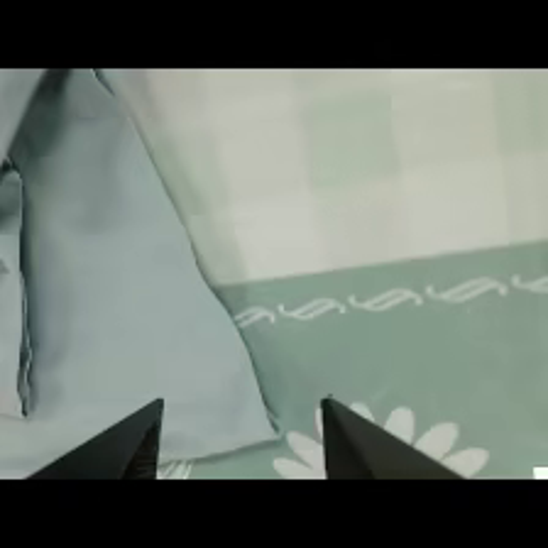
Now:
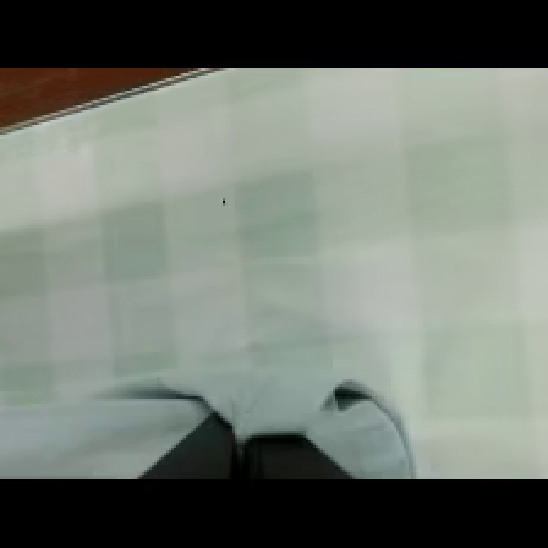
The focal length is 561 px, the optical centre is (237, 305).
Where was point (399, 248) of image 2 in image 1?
out of view
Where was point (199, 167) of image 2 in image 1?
out of view
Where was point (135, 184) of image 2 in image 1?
out of view
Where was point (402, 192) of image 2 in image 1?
out of view
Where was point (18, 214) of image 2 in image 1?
out of view
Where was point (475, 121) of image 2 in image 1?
out of view
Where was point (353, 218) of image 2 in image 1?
out of view
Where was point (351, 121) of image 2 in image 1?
out of view
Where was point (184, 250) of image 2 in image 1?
out of view
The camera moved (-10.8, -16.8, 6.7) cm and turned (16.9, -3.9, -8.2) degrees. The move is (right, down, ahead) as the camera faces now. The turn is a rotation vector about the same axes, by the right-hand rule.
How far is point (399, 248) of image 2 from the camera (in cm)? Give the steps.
Same point in image 1: out of view, so can't triangulate
Depth ≈ 23.7 cm
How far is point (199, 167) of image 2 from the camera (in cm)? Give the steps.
Same point in image 1: out of view, so can't triangulate
Depth ≈ 27.3 cm
